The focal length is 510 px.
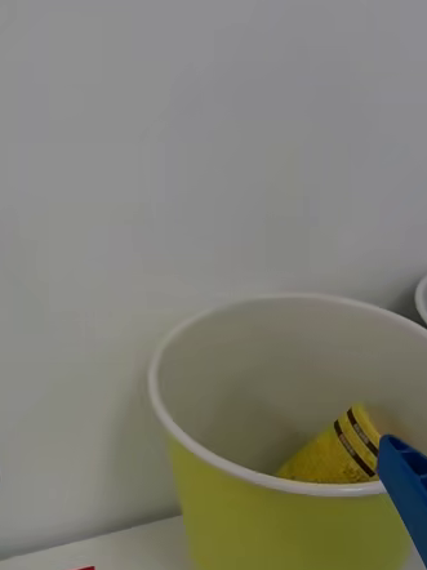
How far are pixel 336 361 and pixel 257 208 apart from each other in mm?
146

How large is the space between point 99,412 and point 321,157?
27.7 centimetres

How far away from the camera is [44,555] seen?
45.7cm

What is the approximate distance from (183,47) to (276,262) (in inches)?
6.89

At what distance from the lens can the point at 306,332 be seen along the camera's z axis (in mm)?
429

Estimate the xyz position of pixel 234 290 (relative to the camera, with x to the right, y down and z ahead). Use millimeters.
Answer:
(17, 5, 420)

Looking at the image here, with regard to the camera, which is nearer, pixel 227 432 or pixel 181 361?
pixel 181 361

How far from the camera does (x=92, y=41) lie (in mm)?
322

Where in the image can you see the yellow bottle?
(332, 452)

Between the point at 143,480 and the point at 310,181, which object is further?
the point at 143,480

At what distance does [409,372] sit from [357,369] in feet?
0.15

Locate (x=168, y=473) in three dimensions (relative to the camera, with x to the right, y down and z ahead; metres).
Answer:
(-0.044, 0.184, 0.483)

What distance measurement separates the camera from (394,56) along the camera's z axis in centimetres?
39.0

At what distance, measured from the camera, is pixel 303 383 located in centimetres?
44.9

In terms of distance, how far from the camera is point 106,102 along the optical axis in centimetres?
33.7

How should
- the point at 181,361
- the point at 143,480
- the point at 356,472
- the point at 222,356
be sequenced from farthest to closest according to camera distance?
the point at 143,480 → the point at 222,356 → the point at 181,361 → the point at 356,472

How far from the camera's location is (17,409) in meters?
0.41

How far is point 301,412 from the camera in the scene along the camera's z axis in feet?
1.51
